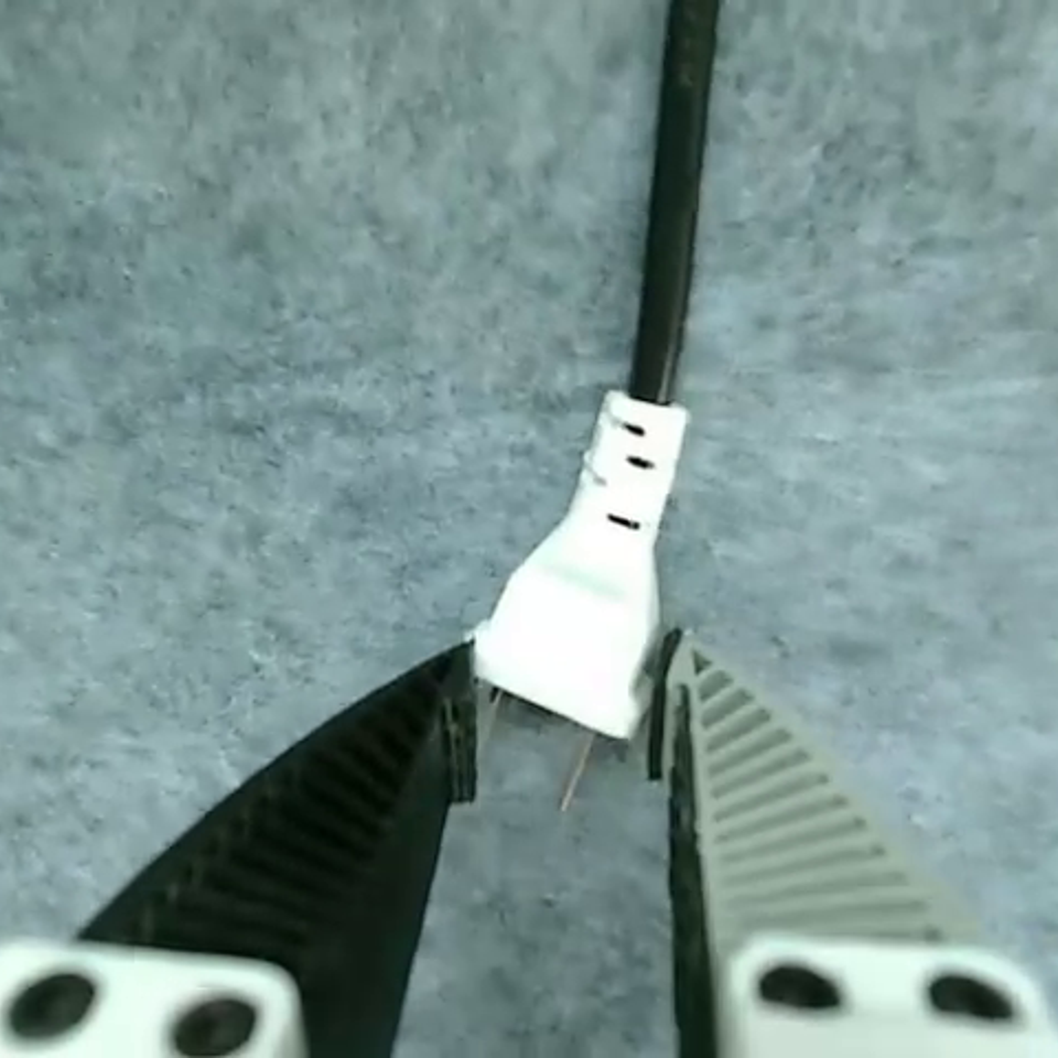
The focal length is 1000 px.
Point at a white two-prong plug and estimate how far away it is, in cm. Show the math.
Location: (569, 638)
Edge pixels: (545, 705), (674, 406)
Apparent size = √((674 - 545)² + (705 - 406)²) = 326 px
Physical size ≈ 3.9 cm
Distance = focal length × physical size / apparent size = 1000 × 3.9 / 326 = 12.0 cm
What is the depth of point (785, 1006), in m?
0.074
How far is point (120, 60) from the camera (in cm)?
11.1
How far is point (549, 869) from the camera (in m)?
0.132
